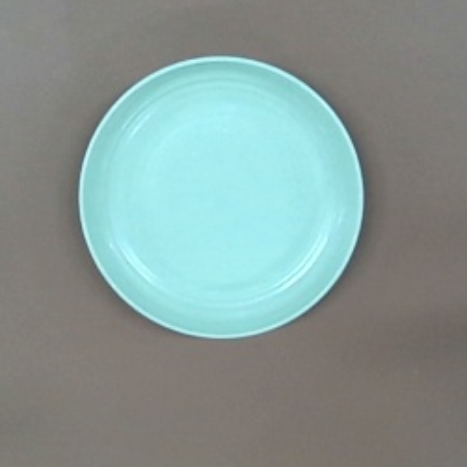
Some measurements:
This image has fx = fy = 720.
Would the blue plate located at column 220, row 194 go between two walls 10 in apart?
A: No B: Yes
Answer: B
